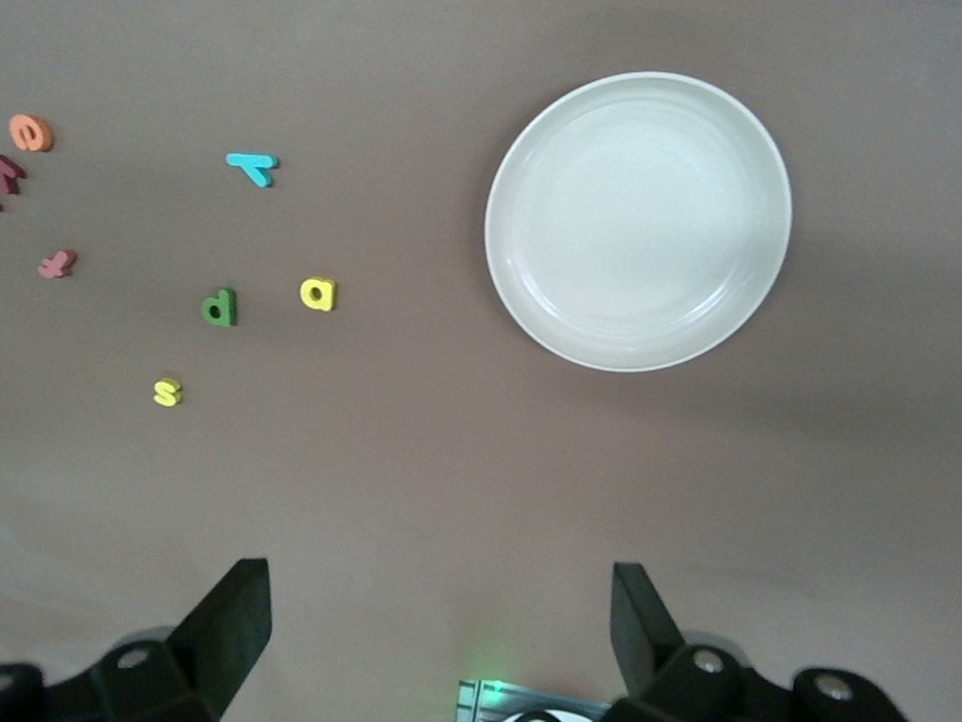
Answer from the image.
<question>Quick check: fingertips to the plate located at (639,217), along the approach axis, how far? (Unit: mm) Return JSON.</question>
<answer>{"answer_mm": 252}</answer>
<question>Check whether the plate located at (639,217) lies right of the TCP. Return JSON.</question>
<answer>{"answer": true}</answer>
